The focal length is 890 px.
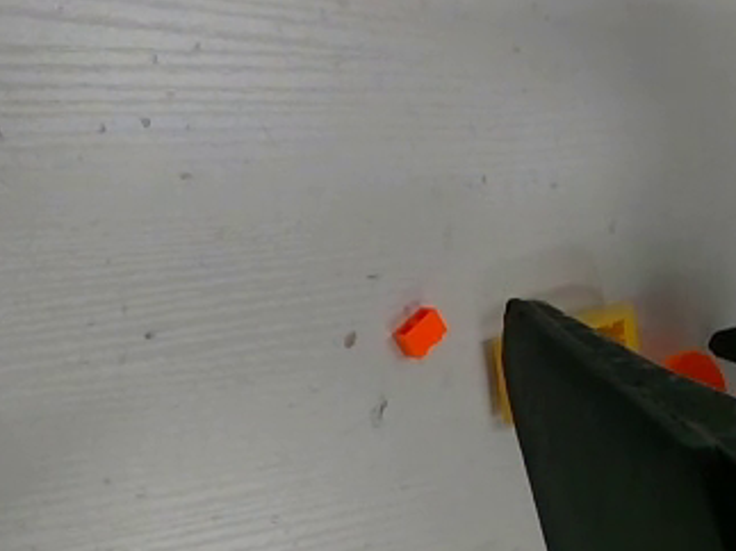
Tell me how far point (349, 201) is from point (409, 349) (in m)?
0.054

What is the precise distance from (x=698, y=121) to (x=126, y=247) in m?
0.259

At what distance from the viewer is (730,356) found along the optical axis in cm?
39.6

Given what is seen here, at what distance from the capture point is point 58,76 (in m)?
0.241

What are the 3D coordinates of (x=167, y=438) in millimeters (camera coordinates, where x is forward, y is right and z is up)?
(265, -60, -49)

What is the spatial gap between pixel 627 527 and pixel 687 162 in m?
0.315

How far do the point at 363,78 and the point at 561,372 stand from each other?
19.3cm

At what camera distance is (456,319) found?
0.325 meters

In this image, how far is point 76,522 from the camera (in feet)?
0.823

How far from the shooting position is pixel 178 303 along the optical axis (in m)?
0.265

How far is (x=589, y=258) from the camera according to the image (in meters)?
0.361

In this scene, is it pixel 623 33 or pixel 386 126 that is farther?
pixel 623 33

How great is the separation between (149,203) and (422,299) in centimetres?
10.5

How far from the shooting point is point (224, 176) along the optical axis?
272 mm

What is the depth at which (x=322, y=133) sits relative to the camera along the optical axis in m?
0.291

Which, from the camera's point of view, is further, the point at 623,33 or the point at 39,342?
the point at 623,33

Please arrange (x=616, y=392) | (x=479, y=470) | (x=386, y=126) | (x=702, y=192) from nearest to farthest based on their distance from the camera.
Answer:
(x=616, y=392), (x=386, y=126), (x=479, y=470), (x=702, y=192)

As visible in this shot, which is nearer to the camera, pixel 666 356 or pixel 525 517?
pixel 525 517

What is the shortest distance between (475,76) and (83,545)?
20.5 centimetres

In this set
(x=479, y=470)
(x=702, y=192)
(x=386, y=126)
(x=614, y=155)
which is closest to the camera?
(x=386, y=126)

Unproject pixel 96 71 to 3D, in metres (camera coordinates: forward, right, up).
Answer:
(0.248, -0.078, 0.059)

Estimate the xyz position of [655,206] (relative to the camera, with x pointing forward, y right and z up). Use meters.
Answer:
(0.381, 0.117, 0.029)

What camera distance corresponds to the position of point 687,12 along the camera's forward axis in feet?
1.276
